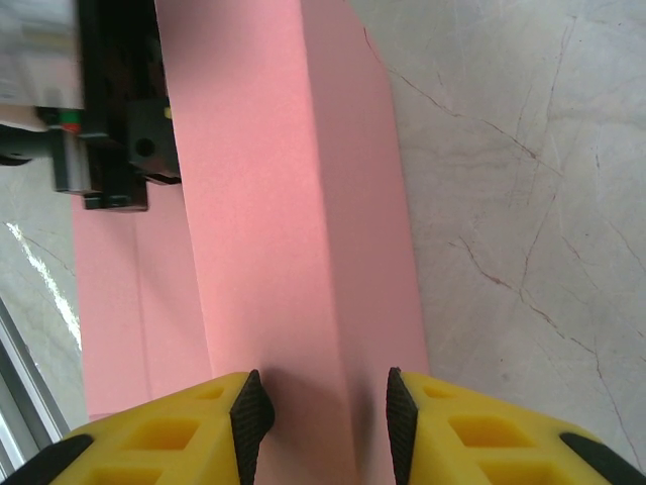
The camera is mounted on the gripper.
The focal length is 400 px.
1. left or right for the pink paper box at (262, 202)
left
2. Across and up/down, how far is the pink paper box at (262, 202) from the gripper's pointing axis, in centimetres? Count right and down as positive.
-2, -4
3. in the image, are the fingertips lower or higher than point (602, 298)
lower
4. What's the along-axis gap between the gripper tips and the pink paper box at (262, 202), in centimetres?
3
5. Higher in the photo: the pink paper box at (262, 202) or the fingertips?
the pink paper box at (262, 202)
